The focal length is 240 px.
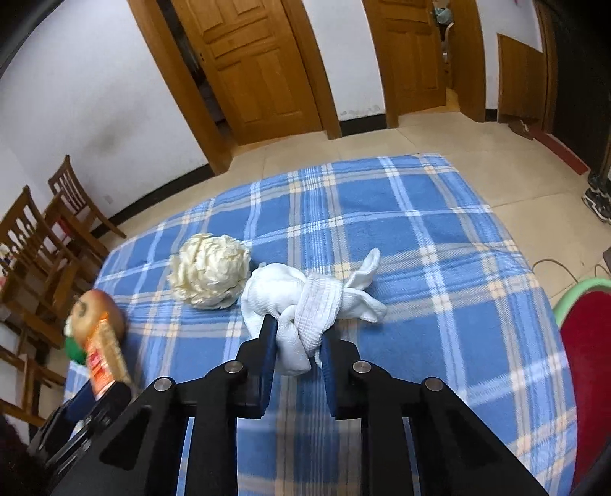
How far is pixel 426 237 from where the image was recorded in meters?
0.164

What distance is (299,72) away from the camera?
4.160 feet

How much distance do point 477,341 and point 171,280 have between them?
22.0 cm

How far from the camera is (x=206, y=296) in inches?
6.28

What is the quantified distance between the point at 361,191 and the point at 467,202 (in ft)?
0.348

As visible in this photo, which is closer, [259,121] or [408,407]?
[408,407]

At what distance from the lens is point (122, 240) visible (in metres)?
1.586

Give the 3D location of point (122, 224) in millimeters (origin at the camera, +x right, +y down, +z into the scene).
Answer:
(-1733, -353, 1811)

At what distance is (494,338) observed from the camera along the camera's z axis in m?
0.107

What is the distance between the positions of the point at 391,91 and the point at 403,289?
5.554 feet

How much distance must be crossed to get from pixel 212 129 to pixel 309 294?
6.043ft

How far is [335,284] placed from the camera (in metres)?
0.124

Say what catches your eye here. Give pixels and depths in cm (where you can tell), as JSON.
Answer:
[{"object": "blue plaid tablecloth", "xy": [420, 237], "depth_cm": 16.6}, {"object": "packet", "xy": [103, 355]}, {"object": "crumpled cream paper ball", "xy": [210, 271], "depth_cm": 14.9}]

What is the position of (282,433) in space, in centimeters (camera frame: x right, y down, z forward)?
(-1.1, 10.3, 11.3)

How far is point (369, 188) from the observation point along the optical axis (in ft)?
0.707

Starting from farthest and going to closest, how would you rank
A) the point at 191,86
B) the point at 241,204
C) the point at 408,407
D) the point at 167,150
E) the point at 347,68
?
the point at 167,150
the point at 191,86
the point at 347,68
the point at 241,204
the point at 408,407

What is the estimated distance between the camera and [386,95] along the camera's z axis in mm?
1247

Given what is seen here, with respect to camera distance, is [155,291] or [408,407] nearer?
[408,407]
